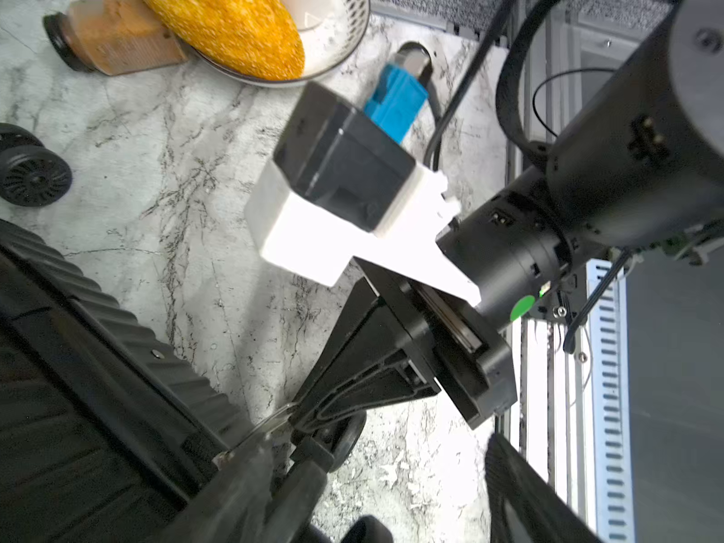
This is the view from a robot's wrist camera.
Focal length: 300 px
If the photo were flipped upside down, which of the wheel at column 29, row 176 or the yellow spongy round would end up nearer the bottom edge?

the yellow spongy round

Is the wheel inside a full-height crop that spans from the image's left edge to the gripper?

yes

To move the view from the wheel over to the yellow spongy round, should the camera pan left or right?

right

